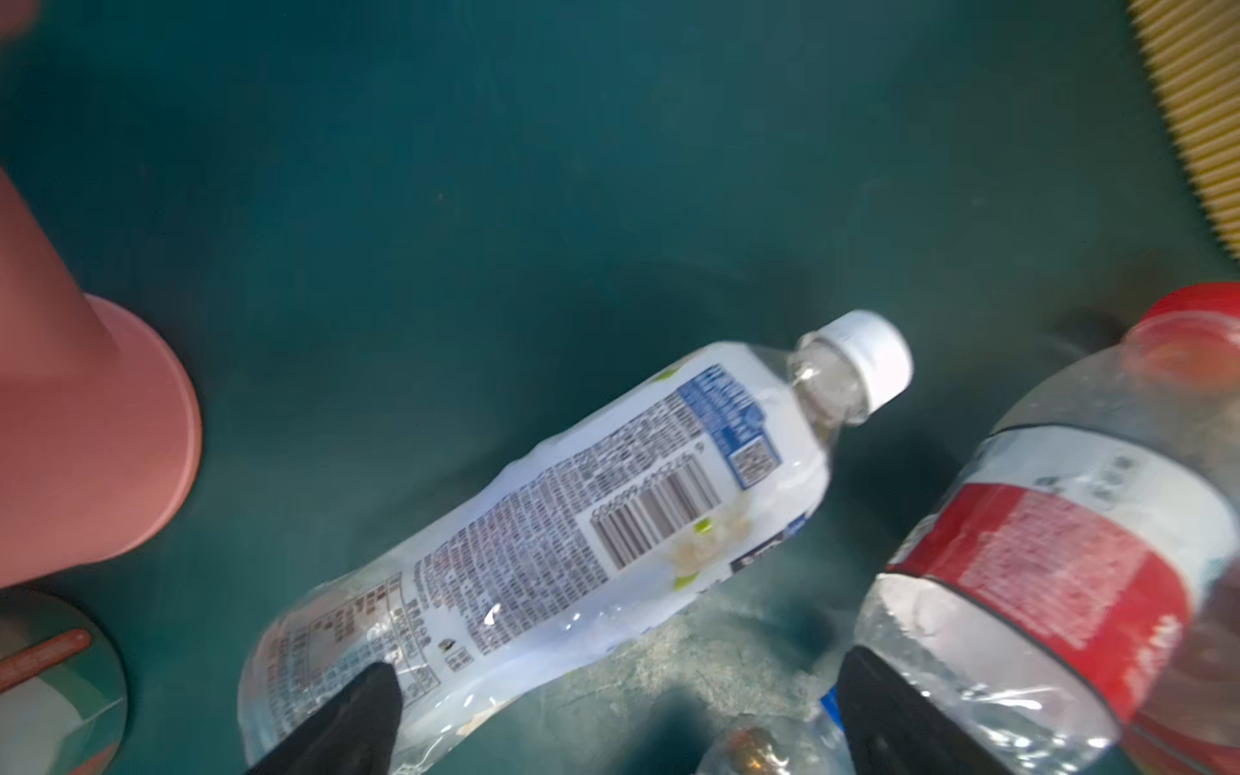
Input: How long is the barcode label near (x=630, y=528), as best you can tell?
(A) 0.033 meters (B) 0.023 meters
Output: (A)
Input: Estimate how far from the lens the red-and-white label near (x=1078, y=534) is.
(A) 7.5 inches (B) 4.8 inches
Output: (B)
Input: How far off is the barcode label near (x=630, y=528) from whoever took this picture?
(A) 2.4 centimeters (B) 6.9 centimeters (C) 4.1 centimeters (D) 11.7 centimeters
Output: (D)
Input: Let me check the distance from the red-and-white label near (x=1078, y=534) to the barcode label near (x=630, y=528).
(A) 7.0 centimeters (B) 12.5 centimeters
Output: (B)
